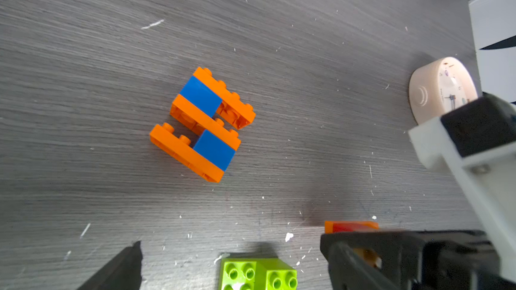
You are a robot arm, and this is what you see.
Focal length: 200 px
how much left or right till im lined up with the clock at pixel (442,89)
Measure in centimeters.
34.1 centimeters to the right
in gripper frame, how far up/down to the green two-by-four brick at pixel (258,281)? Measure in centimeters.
9.5 centimeters down
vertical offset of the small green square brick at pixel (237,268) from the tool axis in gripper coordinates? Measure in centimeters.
8.7 centimeters down
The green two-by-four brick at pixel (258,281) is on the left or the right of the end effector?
right
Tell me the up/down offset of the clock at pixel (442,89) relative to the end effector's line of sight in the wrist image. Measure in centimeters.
1.6 centimeters up
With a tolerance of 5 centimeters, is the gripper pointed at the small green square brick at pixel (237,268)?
no
